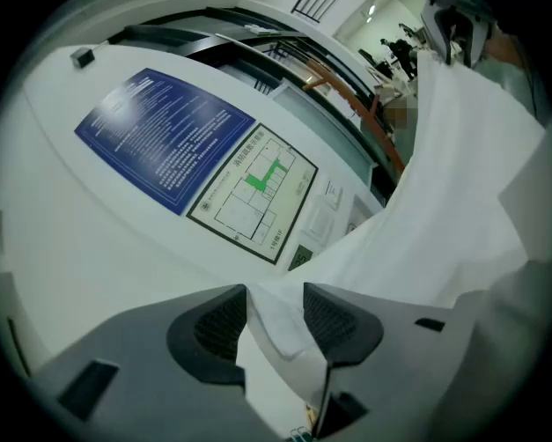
From the look of it, point (258, 222) is 28.7 cm from the camera.
The range from the camera to point (239, 312) is 7.9 cm.
The distance between the lens and point (296, 118) is 37.6 cm.
Looking through the camera, point (256, 210) is about 28.7 cm away.
The distance from the camera to point (276, 147) is 32.5 cm.
In this image, the depth of point (184, 228) is roughly 22.5 cm.
